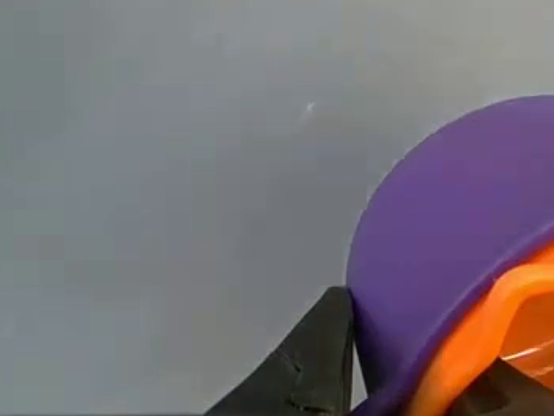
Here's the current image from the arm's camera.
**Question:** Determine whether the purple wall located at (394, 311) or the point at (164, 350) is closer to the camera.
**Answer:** the purple wall located at (394, 311)

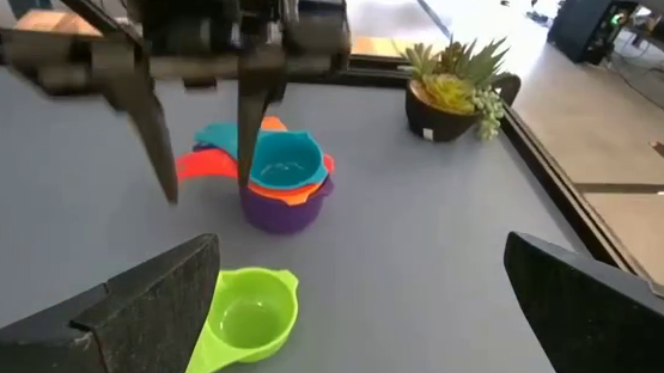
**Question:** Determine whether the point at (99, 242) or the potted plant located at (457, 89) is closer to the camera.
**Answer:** the point at (99, 242)

